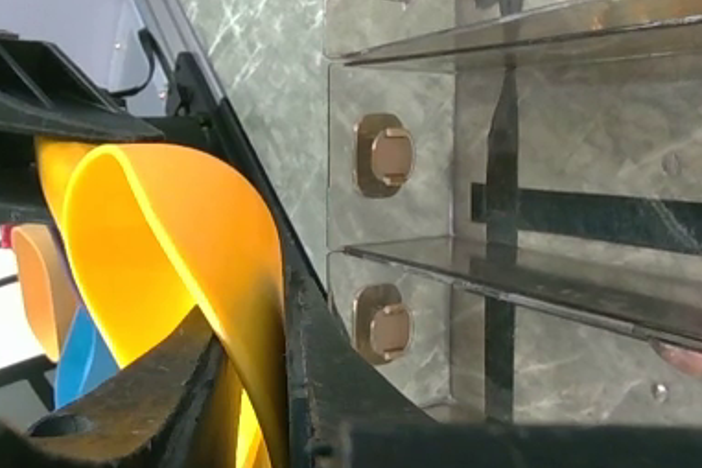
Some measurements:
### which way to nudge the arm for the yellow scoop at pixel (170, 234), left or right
Looks like left.

